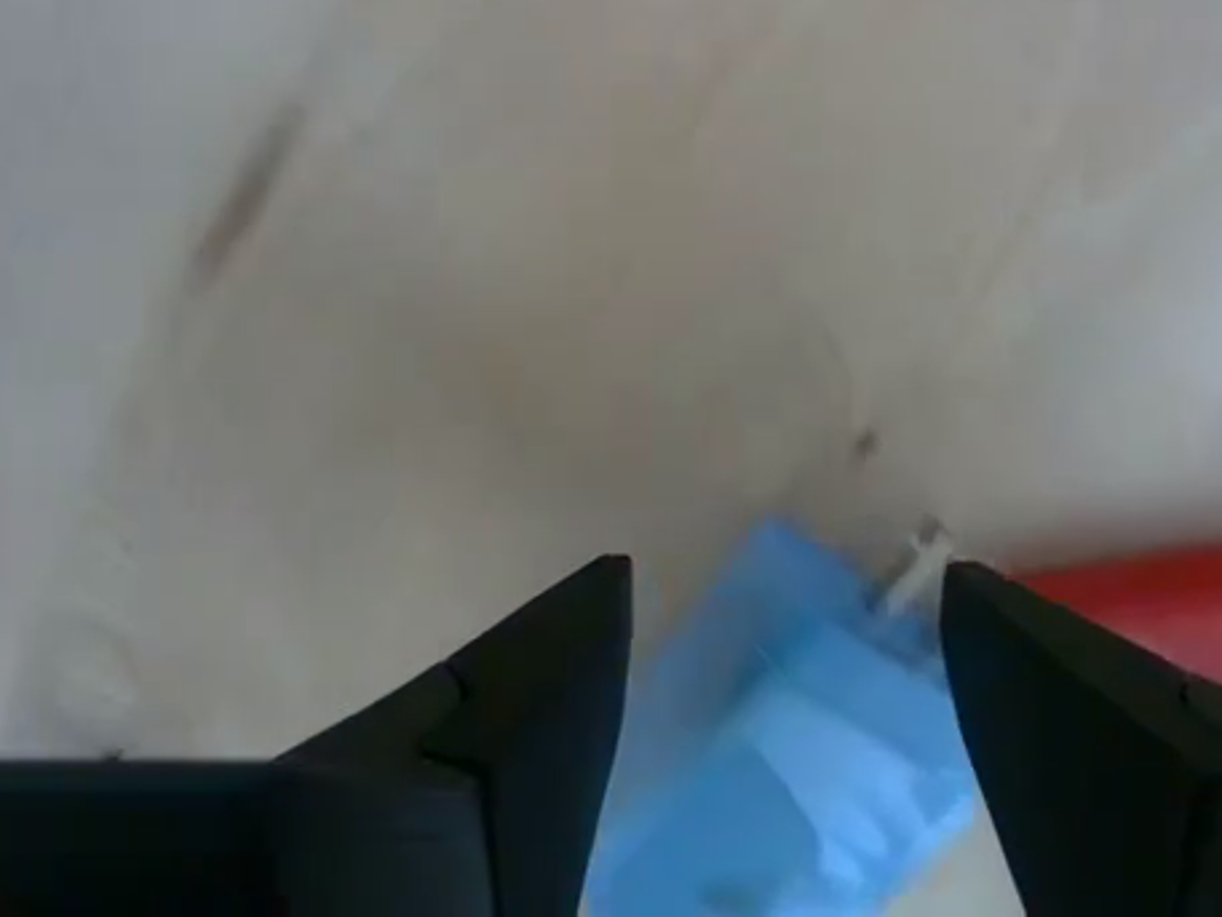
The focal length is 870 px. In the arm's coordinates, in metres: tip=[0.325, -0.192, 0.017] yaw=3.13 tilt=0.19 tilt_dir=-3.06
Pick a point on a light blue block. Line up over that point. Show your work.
Light blue block: at (792, 755)
Going straight down, the gripper lands at: (745, 527)
Offset right in the image ≈ 0.004 m
Offset up in the image ≈ -0.029 m
Image right, in the arm's axes = (cos(yaw), sin(yaw)) = (cos(3.13), sin(3.13)) = (-1.000, 0.012)
Image up, in the arm's axes = (-sin(yaw), cos(yaw)) = (-0.012, -1.000)
Move = offset right * image right + offset up * image up = 0.004 * (-1.000, 0.012) + (-0.029) * (-0.012, -1.000) = (-0.004, 0.029) m
Target = tip + move = (0.325, -0.192) + (-0.004, 0.029) = (0.321, -0.163) m
Length of the move = sqrt((-0.004)^2 + 0.029^2) = 0.029 m
Lined up already (within 0.02 m)? 0.029 >= 0.02, so no
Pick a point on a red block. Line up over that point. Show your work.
Red block: at (1217, 621)
Going straight down, the gripper lands at: (745, 527)
Offset right in the image ≈ 0.071 m
Offset up in the image ≈ -0.015 m
Image right, in the arm's axes = (cos(yaw), sin(yaw)) = (cos(3.13), sin(3.13)) = (-1.000, 0.012)
Image up, in the arm's axes = (-sin(yaw), cos(yaw)) = (-0.012, -1.000)
Move = offset right * image right + offset up * image up = 0.071 * (-1.000, 0.012) + (-0.015) * (-0.012, -1.000) = (-0.071, 0.016) m
Target = tip + move = (0.325, -0.192) + (-0.071, 0.016) = (0.254, -0.176) m
Length of the move = sqrt((-0.071)^2 + 0.016^2) = 0.073 m
Lined up already (within 0.02 m)? 0.073 >= 0.02, so no
